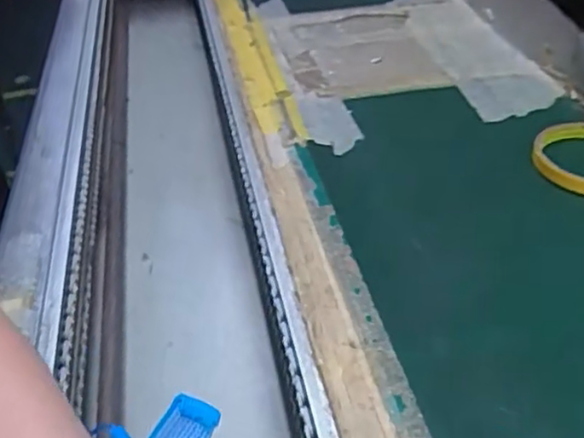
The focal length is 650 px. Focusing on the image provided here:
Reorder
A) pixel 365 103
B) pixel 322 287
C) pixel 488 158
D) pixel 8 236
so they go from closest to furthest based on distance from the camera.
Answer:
pixel 322 287, pixel 8 236, pixel 488 158, pixel 365 103

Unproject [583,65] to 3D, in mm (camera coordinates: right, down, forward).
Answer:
(226, -119, 502)

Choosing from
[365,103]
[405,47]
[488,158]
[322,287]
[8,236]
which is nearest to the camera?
[322,287]

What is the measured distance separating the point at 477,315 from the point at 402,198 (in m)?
0.091

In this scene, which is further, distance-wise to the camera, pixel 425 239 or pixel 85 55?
pixel 85 55

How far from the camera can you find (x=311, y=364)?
1.107ft

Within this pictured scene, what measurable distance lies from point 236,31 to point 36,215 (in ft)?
1.212

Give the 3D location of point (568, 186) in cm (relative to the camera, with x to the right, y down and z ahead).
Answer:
(18.6, -2.2, 43.8)

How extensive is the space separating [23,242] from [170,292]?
0.554 feet

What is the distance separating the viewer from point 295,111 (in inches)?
21.53

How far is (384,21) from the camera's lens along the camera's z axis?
71.9 cm

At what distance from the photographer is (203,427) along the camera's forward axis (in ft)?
0.763

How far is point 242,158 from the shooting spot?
0.518 metres

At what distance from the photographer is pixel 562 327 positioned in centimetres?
41.3

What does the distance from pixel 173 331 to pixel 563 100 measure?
1.221 feet

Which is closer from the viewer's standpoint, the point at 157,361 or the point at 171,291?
the point at 157,361

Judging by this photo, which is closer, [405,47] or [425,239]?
[425,239]

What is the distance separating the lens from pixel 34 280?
39.7 centimetres

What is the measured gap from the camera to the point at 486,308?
1.404ft

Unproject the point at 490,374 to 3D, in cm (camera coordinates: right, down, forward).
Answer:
(13.0, 10.2, 43.0)

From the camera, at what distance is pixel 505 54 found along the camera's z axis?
62.8 centimetres

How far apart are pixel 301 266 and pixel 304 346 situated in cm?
5.6

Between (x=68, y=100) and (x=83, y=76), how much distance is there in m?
0.067
